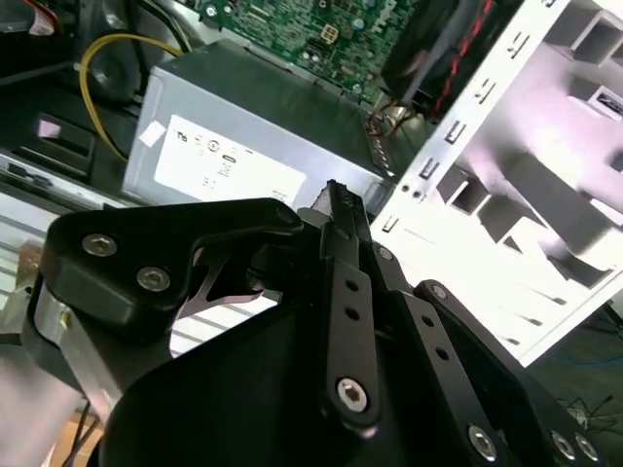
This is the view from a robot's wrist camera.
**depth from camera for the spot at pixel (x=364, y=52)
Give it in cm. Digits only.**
31.2

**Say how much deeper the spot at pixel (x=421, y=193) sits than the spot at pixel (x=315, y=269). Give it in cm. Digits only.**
9.9

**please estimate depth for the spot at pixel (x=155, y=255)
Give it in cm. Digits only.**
8.1

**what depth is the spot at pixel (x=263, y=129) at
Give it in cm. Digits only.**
20.6

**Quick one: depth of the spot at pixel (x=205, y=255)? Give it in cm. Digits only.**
9.7

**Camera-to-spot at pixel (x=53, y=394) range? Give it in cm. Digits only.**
39.5

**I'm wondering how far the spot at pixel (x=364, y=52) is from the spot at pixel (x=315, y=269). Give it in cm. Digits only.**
26.1

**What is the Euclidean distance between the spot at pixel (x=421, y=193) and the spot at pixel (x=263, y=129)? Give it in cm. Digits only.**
9.1

